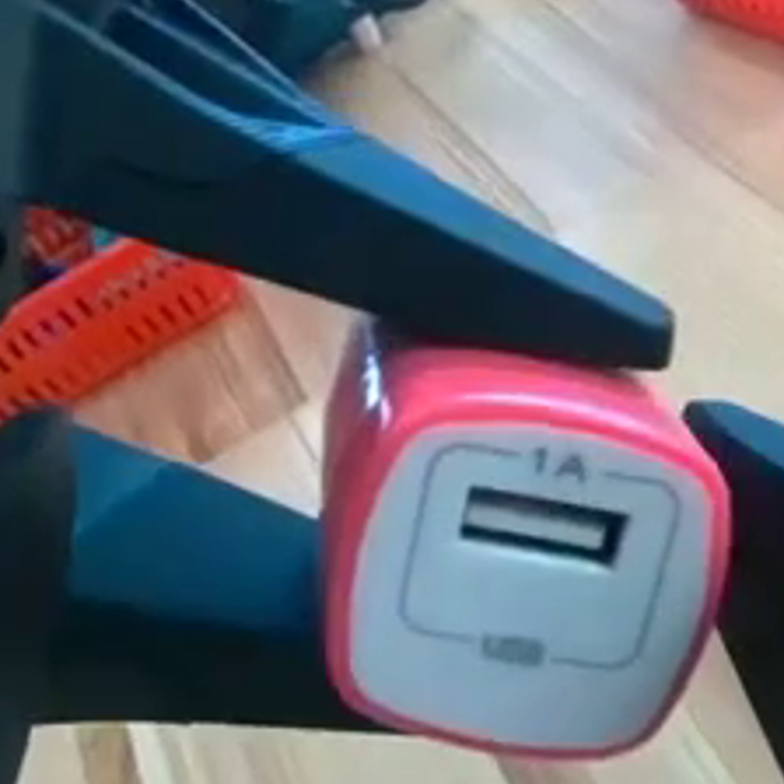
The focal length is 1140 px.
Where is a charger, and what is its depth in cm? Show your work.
Position in the image: (523, 484)
Opposite edges: (474, 743), (551, 365)
Size in pixels = √((551 − 474)² + (743 − 365)²) = 386 px
Actual size ≈ 3.0 cm
Depth = focal length × actual size / size in pixels = 1140 × 3.0 / 386 = 8.9 cm
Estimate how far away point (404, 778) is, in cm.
27.7
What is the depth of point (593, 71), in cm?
42.6
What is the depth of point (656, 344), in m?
0.10
